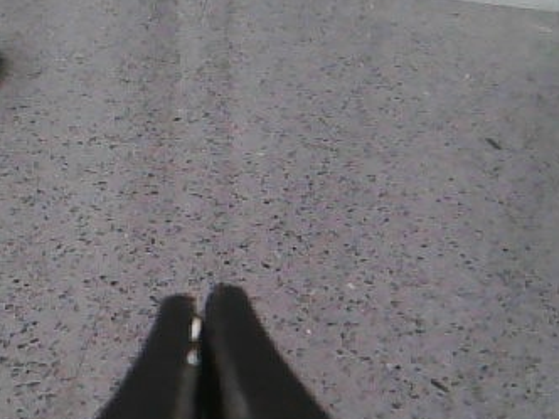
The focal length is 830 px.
Question: Of the two, point x=516, y=19 and point x=467, y=228, which one is farther back? Use a full sentence.
Answer: Of point x=516, y=19 and point x=467, y=228, the one sitting further away is point x=516, y=19.

Question: Is it the case that point x=266, y=197 is closer to the camera than point x=66, y=276?
Answer: No

Question: i need the depth for point x=544, y=374
Roughly is fine. Use a full sentence.
Answer: Judging by eye, point x=544, y=374 is 31 centimeters from the camera.

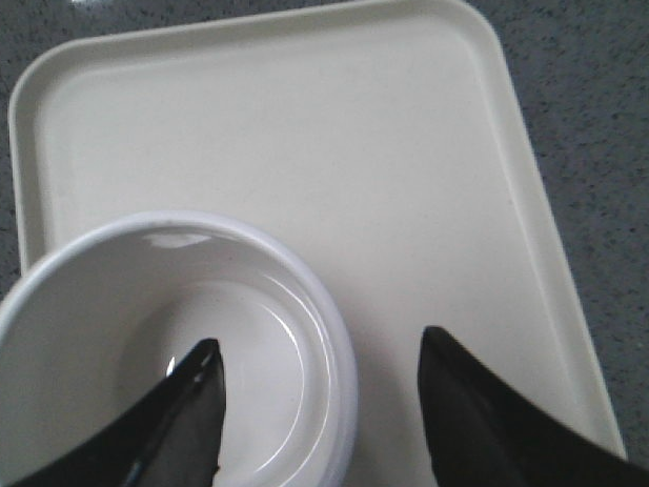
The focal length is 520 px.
Question: Is it the case that point x=470, y=315 is closer to the camera than point x=96, y=243?
Answer: No

Question: i need the depth for point x=359, y=140
Roughly is fine. Use a full sentence.
Answer: Judging by eye, point x=359, y=140 is 24 centimeters from the camera.

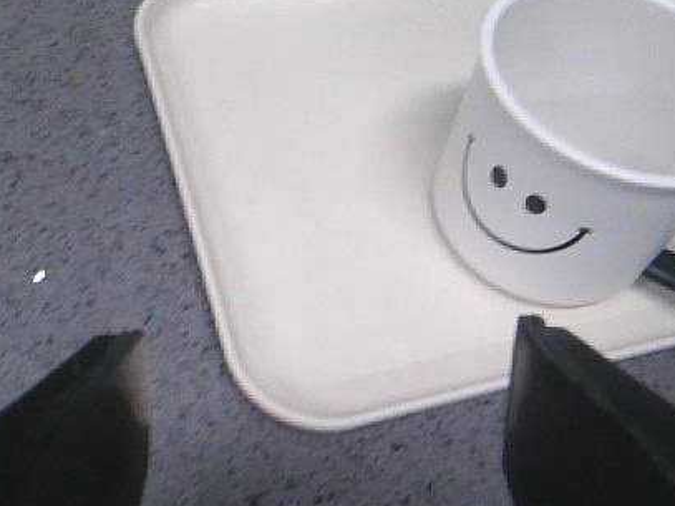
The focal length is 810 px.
Question: Is it the case that point x=103, y=77 is closer to the camera than point x=352, y=398?
Answer: No

Question: i need the depth for point x=408, y=460
Roughly is fine. Use a full sentence.
Answer: Judging by eye, point x=408, y=460 is 27 centimeters from the camera.

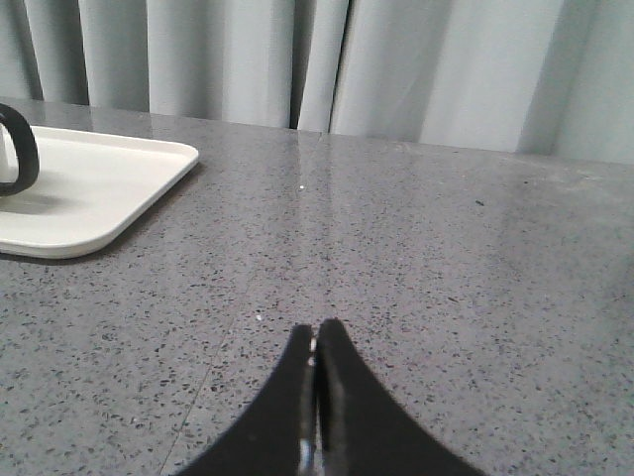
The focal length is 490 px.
Question: Is it the case that point x=122, y=409 is closer to the camera than point x=60, y=282?
Answer: Yes

Question: i need the depth for point x=543, y=412
Roughly is fine. Use a full sentence.
Answer: Judging by eye, point x=543, y=412 is 22 centimeters from the camera.

